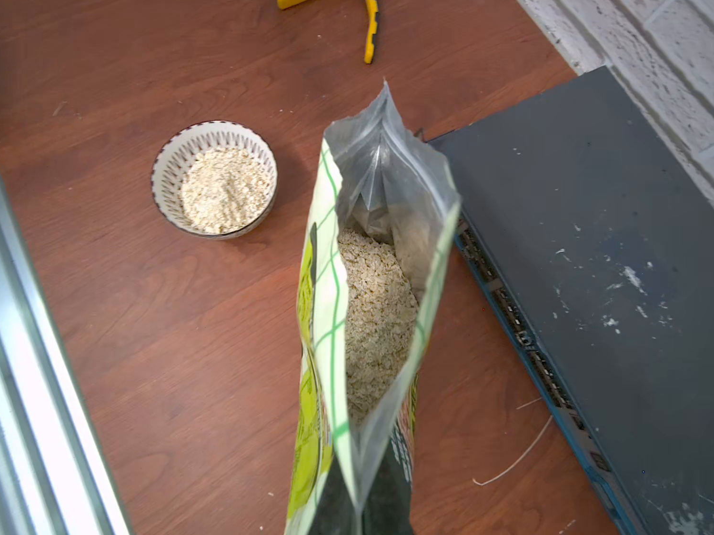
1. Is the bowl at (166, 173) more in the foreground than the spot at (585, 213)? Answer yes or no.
yes
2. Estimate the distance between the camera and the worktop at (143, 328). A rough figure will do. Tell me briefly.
32 cm from the camera.
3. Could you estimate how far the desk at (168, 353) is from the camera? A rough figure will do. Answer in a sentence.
I'd estimate 32 cm.
